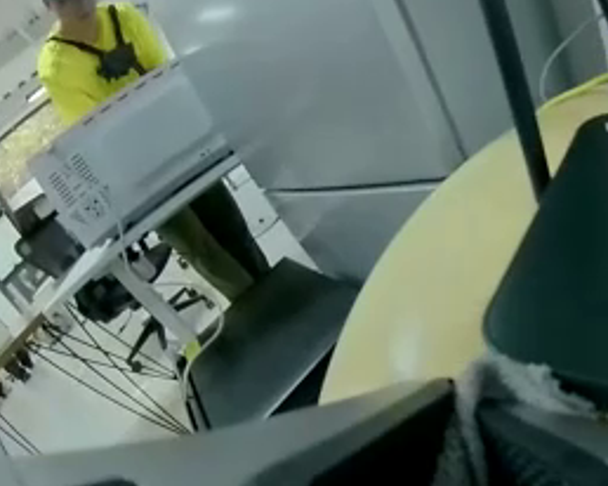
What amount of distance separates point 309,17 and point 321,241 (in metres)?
0.452

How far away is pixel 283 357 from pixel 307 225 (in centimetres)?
25.1

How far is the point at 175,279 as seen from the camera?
268.0 centimetres

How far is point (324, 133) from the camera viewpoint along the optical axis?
0.476m

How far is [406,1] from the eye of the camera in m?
0.303

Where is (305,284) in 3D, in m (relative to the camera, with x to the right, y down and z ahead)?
(0.001, 0.090, 0.812)

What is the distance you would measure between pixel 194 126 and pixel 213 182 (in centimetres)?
14.4

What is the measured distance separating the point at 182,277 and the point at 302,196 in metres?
2.205

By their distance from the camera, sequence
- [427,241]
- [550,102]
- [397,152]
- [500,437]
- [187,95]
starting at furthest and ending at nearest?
[187,95] → [397,152] → [550,102] → [427,241] → [500,437]

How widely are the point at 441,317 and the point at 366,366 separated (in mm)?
50

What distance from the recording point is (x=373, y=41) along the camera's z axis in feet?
1.029

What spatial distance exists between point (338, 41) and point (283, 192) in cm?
38.5

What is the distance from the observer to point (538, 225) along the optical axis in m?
0.124

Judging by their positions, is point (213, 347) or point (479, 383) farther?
point (213, 347)

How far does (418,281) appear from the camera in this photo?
220 mm

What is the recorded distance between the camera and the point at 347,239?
25.14 inches

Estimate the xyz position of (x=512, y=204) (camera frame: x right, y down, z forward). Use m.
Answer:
(0.141, -0.026, 0.215)

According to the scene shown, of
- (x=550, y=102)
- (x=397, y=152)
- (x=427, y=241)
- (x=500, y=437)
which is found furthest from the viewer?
(x=397, y=152)

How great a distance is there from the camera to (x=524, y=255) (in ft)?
0.386

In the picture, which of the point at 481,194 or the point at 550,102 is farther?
the point at 550,102

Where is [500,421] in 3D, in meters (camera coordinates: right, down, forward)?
(0.051, 0.053, 0.086)

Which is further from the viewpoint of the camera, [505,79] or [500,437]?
[505,79]

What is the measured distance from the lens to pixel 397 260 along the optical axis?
0.252 m
